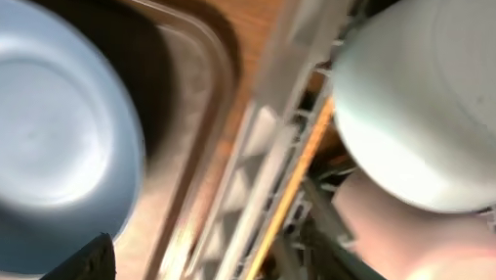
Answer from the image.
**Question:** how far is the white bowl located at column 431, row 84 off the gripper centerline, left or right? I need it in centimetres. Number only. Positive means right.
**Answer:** 9.2

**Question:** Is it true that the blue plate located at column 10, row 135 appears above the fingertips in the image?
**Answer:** yes

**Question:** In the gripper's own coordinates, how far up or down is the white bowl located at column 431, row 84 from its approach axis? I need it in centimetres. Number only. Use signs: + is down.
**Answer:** -4.0

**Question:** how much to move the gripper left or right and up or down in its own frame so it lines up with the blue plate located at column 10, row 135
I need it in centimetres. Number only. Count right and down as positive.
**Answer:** (-15.9, 3.1)

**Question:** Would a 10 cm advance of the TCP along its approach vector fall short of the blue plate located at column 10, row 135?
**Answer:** yes

